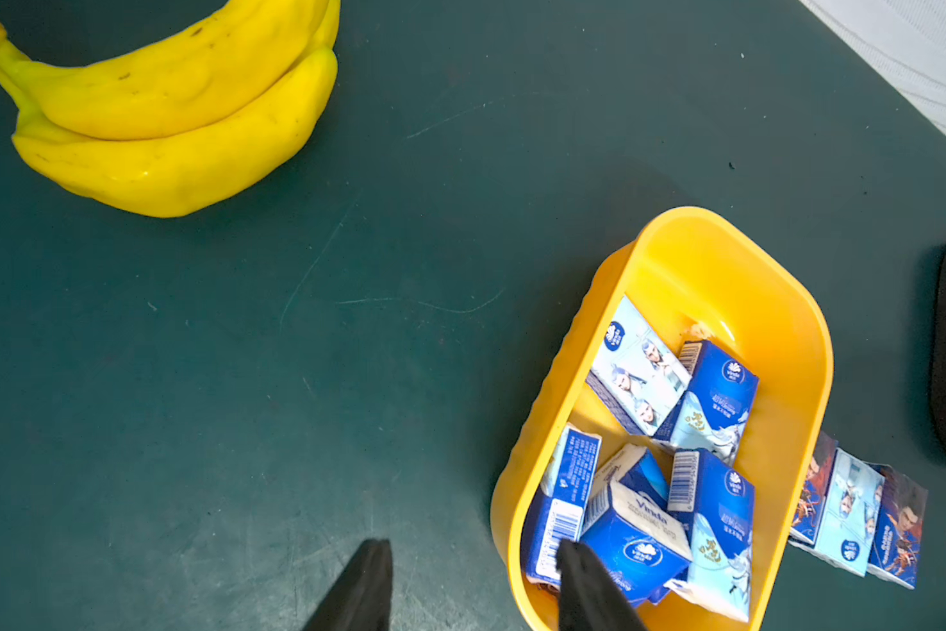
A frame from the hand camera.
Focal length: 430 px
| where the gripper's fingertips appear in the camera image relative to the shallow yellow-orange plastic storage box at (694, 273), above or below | below |
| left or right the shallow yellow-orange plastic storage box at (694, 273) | right |
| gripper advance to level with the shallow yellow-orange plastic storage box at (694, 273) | 227 mm |
